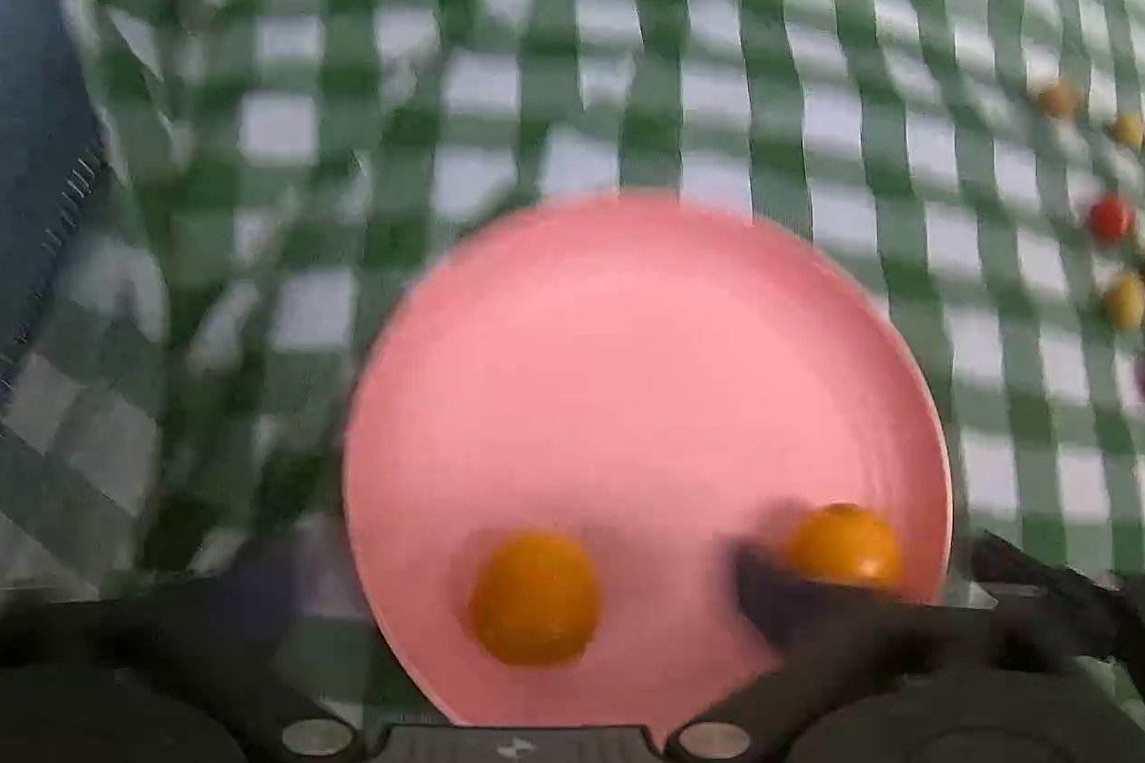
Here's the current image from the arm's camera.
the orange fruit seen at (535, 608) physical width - 38 millimetres.
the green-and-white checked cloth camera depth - 302 millimetres.
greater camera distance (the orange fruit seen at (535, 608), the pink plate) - The pink plate.
